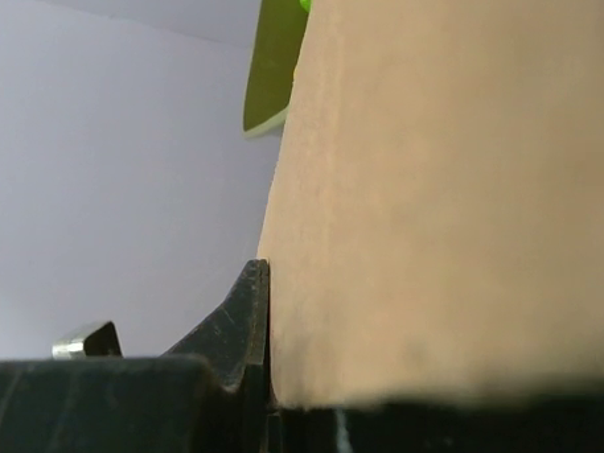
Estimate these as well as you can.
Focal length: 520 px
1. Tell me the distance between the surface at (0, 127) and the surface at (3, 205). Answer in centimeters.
About 12.0 centimeters
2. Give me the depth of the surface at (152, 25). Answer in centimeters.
About 83.1 centimeters
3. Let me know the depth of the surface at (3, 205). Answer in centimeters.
About 72.8 centimeters
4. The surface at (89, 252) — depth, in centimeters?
About 74.9 centimeters
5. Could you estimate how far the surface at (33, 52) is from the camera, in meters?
About 0.780 meters
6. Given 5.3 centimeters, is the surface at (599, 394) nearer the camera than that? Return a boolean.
True
